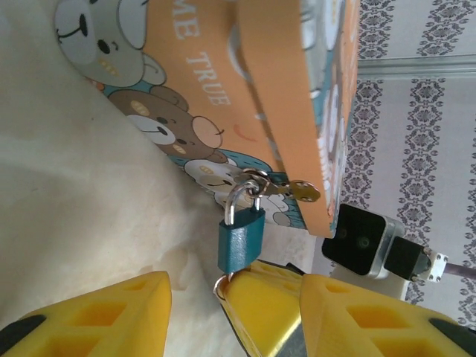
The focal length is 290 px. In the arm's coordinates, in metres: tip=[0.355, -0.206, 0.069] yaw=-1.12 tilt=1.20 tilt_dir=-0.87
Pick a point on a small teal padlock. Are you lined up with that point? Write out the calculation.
Small teal padlock: pixel (242, 228)
Where the gripper would land if lowered straight down: (110, 257)
Offset right in the image ≈ 0.034 m
Offset up in the image ≈ 0.007 m
Image right, in the arm's axes = (cos(yaw), sin(yaw)) = (cos(-1.12), sin(-1.12)) = (0.436, -0.900)
Image up, in the arm's axes = (-sin(yaw), cos(yaw)) = (0.900, 0.436)
Move = offset right · image right + offset up · image up = 0.034 · (0.436, -0.900) + 0.007 · (0.900, 0.436) = (0.021, -0.028) m
Target = tip + move = (0.355, -0.206) + (0.021, -0.028) = (0.376, -0.234) m
Length of the move = √(0.021² + (-0.028)²) = 0.035 m
Lined up (within 0.02 m)? 0.035 ≥ 0.02, so no
